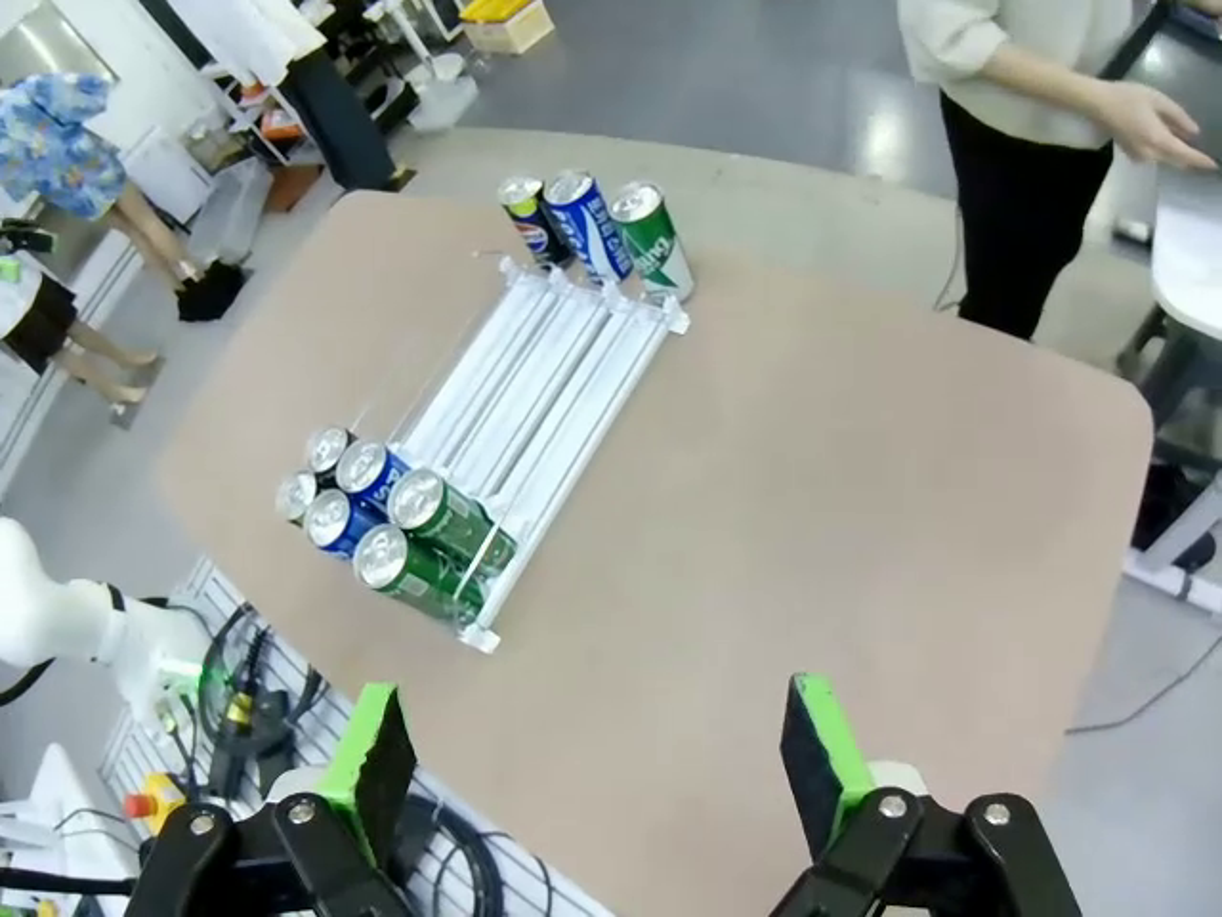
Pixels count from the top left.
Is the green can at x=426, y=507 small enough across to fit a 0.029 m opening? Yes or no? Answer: No.
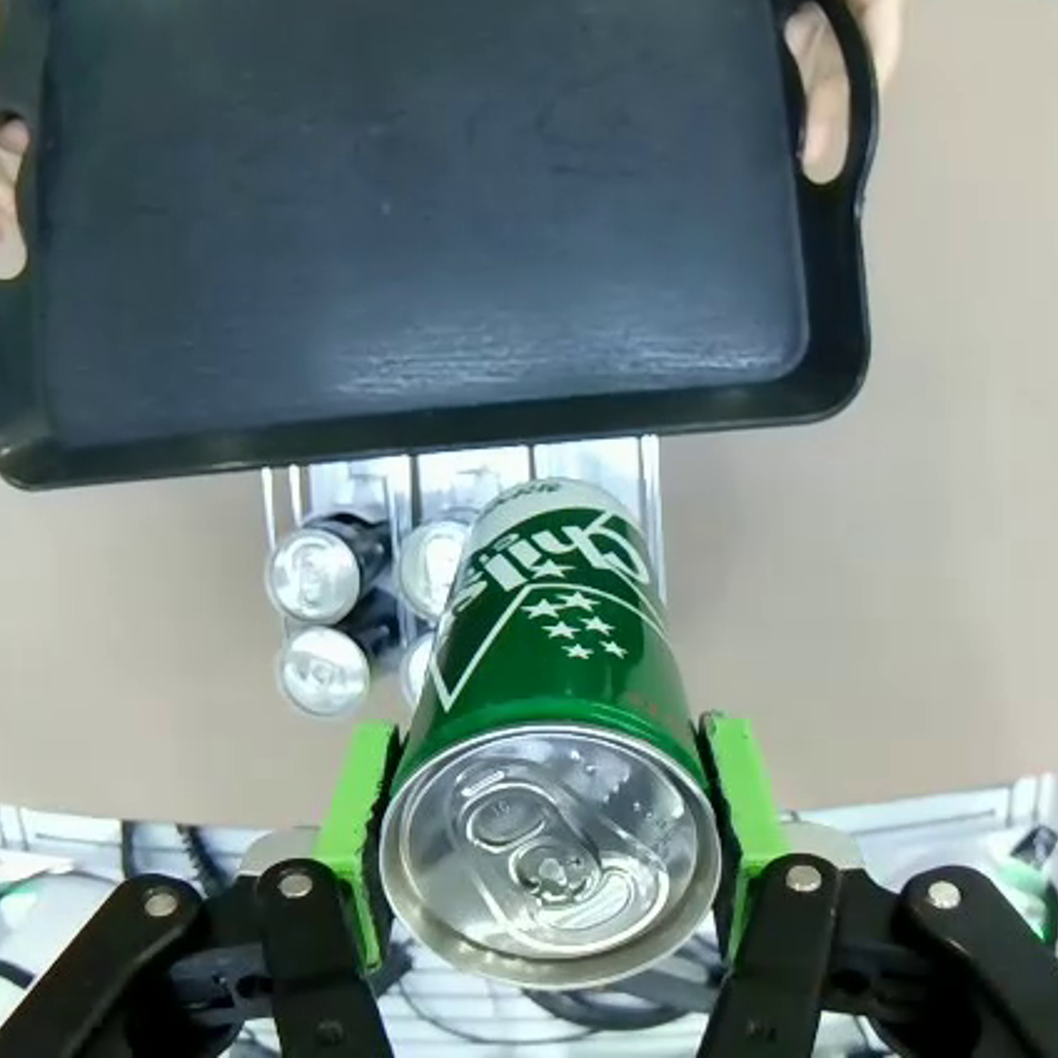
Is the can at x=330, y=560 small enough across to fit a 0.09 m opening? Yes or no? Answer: Yes.
